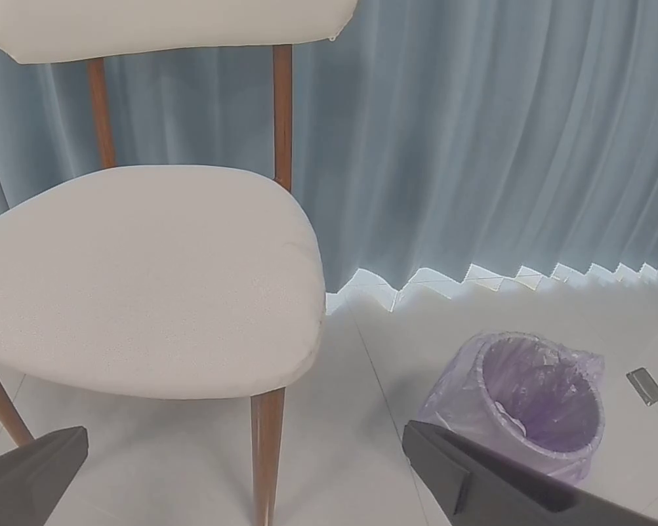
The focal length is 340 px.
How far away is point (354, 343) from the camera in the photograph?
826 millimetres

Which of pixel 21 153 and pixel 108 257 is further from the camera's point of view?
pixel 21 153

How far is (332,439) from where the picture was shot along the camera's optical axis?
24.08 inches

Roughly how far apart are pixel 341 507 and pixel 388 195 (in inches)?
27.32

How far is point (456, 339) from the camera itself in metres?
0.89

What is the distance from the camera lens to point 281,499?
499 mm

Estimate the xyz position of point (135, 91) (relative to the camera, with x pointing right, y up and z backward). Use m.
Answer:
(-0.358, 0.341, -0.542)

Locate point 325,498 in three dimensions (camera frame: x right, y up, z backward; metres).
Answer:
(0.012, -0.398, -0.515)

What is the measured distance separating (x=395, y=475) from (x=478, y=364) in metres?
0.26

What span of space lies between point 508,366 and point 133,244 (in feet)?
2.04

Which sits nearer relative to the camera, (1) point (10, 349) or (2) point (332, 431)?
(1) point (10, 349)

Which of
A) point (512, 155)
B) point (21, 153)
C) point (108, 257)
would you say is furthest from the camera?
point (512, 155)

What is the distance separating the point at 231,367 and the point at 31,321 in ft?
0.53

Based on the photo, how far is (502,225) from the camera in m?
1.03

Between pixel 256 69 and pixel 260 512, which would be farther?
pixel 256 69

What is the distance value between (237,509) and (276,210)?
0.48 m

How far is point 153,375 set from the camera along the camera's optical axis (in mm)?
188

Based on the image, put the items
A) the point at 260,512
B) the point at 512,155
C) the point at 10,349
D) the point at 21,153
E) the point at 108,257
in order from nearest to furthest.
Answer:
the point at 10,349 → the point at 108,257 → the point at 260,512 → the point at 21,153 → the point at 512,155

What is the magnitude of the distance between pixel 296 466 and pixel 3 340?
20.61 inches

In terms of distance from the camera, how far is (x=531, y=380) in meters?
0.57

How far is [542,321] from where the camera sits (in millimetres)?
994

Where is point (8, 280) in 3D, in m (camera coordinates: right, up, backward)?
(-0.277, -0.016, -0.212)

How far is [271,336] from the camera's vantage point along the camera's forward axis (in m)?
0.23
